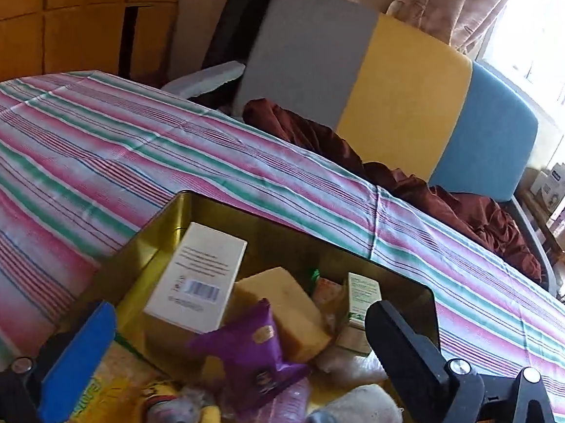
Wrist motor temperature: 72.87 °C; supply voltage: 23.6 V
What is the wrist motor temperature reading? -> The wrist motor temperature is 72.87 °C.
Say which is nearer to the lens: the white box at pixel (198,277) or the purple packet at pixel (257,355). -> The purple packet.
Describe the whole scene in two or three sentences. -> A gold-coloured container full of small boxes, wrapped items and other odds and ends sits on a striped cloth, with gripper fingers at the bottom of the view. Behind it are a dark brown cloth and a padded backrest in grey, yellow and blue. A bright window with a curtain is at the upper right.
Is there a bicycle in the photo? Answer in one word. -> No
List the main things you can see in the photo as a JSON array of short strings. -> ["gold-coloured container", "white box with a barcode", "purple wrapped item", "tan block", "small pale box", "striped cloth", "dark brown cloth", "grey, yellow and blue backrest", "curtain", "window", "gripper fingers"]
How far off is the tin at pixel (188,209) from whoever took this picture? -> 29.0 centimetres.
